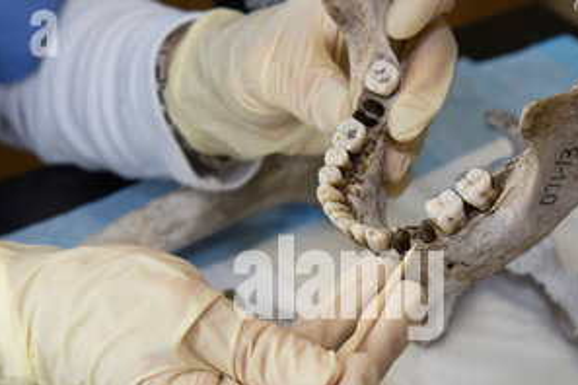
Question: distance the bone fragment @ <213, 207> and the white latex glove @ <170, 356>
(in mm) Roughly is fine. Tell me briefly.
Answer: Best guess: 229 mm.

